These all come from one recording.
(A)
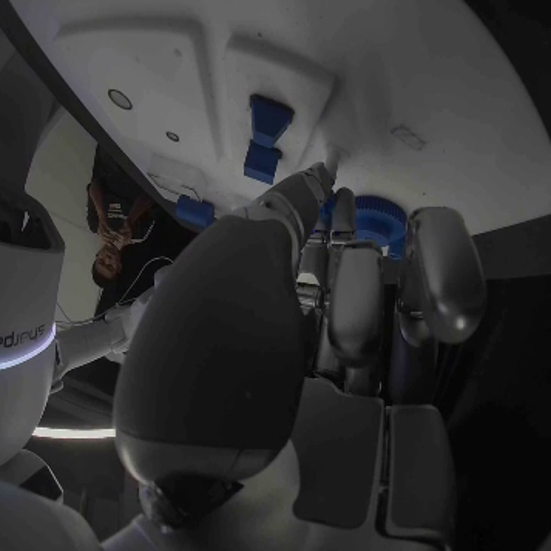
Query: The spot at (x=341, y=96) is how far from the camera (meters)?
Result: 0.084 m
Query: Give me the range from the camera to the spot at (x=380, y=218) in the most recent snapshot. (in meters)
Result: 0.152 m
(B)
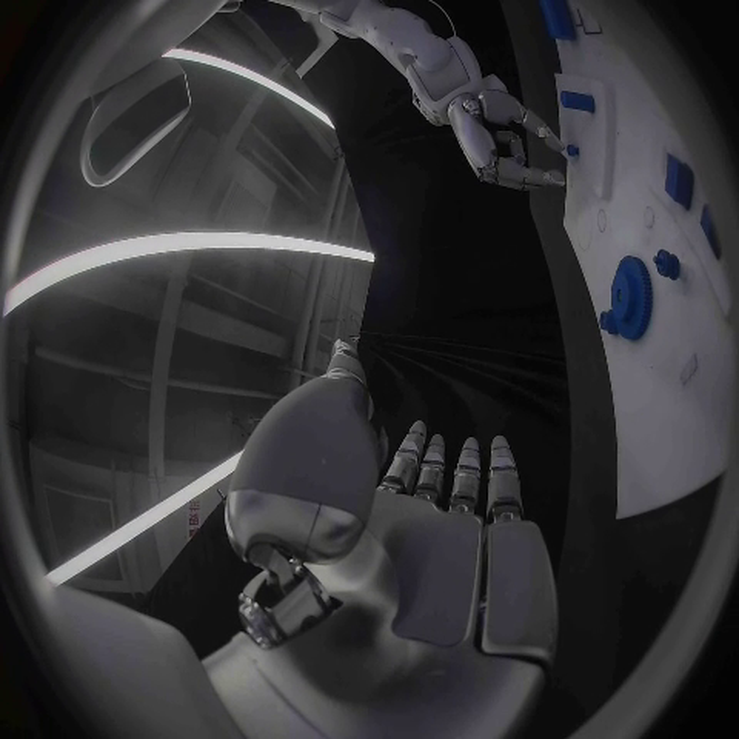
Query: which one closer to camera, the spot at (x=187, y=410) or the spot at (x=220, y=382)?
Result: the spot at (x=187, y=410)
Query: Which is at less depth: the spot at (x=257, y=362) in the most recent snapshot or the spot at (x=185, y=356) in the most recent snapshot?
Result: the spot at (x=185, y=356) in the most recent snapshot
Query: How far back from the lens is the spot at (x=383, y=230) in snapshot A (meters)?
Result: 0.157 m
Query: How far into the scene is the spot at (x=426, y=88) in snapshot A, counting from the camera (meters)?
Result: 0.061 m
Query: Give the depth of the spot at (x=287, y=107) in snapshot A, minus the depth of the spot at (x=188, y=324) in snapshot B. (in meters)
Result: -1.278 m
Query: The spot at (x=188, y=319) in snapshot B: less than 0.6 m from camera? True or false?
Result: false
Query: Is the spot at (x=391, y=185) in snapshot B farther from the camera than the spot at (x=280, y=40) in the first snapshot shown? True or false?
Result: true
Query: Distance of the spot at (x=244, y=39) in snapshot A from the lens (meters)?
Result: 0.069 m
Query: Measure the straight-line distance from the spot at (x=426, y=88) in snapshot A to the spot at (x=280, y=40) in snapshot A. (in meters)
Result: 0.067 m
